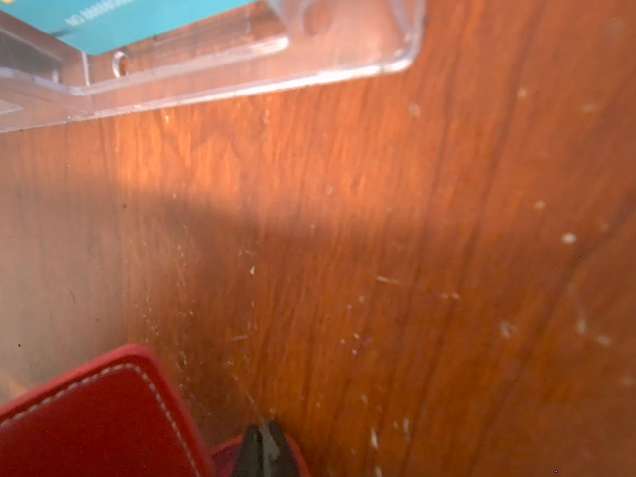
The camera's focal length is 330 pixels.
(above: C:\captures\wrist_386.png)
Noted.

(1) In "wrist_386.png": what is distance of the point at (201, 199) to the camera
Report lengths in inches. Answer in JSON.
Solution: {"result_in": 3.5}
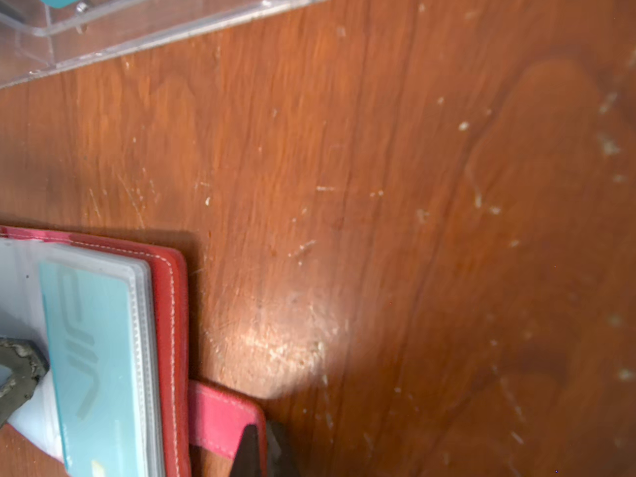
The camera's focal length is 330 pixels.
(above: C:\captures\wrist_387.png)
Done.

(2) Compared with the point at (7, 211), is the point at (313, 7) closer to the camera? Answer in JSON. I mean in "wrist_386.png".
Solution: {"result": true}
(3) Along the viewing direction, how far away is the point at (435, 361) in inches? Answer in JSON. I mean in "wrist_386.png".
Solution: {"result_in": 2.8}
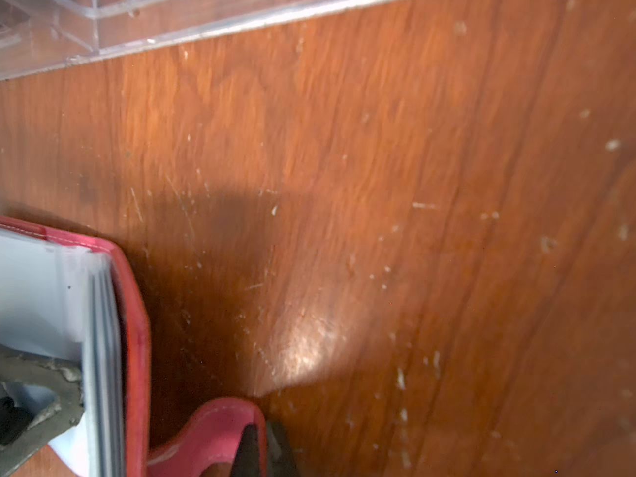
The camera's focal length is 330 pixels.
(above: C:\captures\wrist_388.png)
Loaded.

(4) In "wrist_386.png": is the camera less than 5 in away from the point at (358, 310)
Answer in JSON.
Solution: {"result": true}
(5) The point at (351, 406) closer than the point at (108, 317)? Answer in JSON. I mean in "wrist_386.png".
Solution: {"result": true}
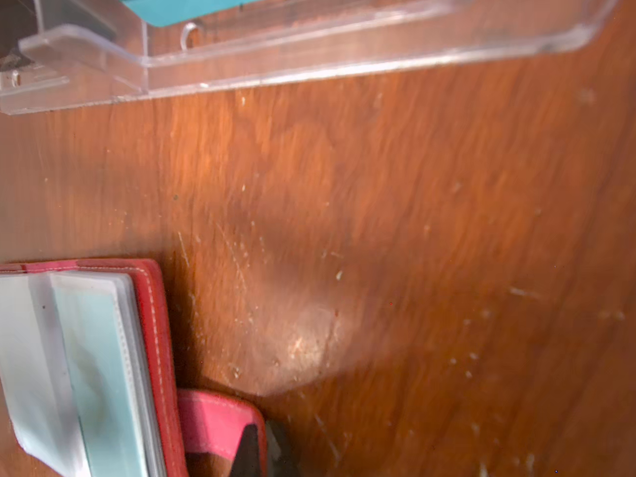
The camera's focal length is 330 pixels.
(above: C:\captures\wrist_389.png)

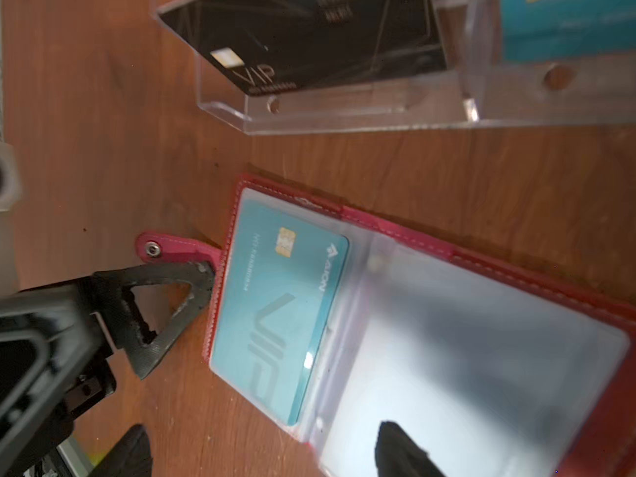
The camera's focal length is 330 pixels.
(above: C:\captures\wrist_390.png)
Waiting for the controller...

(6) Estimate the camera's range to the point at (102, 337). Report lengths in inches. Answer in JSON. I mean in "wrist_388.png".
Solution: {"result_in": 3.6}
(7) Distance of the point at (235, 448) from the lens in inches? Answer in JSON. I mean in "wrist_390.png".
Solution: {"result_in": 7.1}
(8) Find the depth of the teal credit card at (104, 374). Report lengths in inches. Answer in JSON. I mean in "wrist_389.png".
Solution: {"result_in": 3.8}
